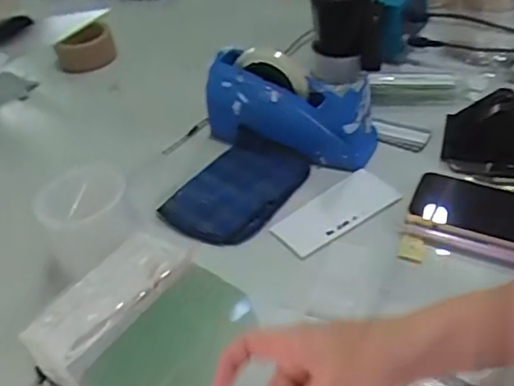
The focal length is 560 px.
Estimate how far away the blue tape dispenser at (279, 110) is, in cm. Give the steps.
Edges: (205, 93), (377, 133)
Real span ≈ 20.9 cm
Span in the image = √((377 − 205)² + (133 − 93)²) = 177 px
Depth = focal length × real span ÷ span in the image = 560 × 20.9 ÷ 177 = 66.1 cm
